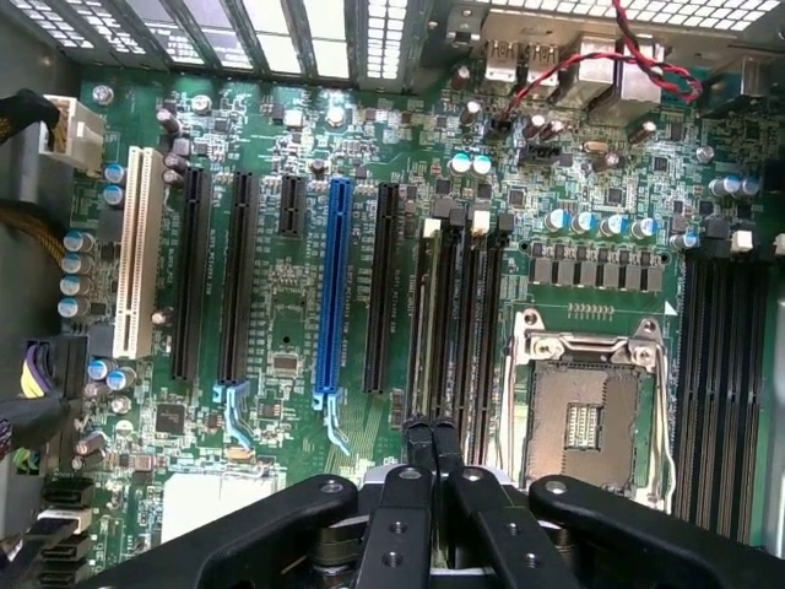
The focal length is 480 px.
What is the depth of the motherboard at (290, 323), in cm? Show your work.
Physical size ~ 27.5 cm
Edge pixels: (66, 319), (679, 332)
Apparent size = sqrt((679 - 66)**2 + (332 - 319)**2) = 613 px
Distance from the camera = focal length * physical size / apparent size = 480 * 27.5 / 613 = 21.5 cm
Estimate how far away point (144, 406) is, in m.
0.209
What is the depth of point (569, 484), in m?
0.105
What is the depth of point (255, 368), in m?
0.212
